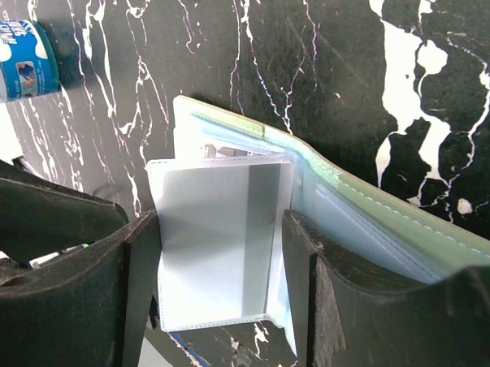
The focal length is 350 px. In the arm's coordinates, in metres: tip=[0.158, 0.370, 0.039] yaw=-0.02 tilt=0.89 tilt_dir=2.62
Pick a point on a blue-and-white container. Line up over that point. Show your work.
Blue-and-white container: pixel (7, 62)
Where the gripper would land: (220, 217)
Error right in the image ~ -0.239 m
Error up in the image ~ 0.035 m
Image right, in the arm's axes = (cos(yaw), sin(yaw)) = (cos(-0.02), sin(-0.02)) = (1.000, -0.020)
Image up, in the arm's axes = (-sin(yaw), cos(yaw)) = (0.020, 1.000)
Move = error right * image right + error up * image up = -0.239 * (1.000, -0.020) + 0.035 * (0.020, 1.000) = (-0.238, 0.040) m
Target = tip + move = (0.158, 0.370) + (-0.238, 0.040) = (-0.080, 0.410) m
Distance to move = sqrt((-0.238)**2 + 0.040**2) = 0.241 m
Lined up to begin with (within 0.02 m)? 0.241 >= 0.02, so no
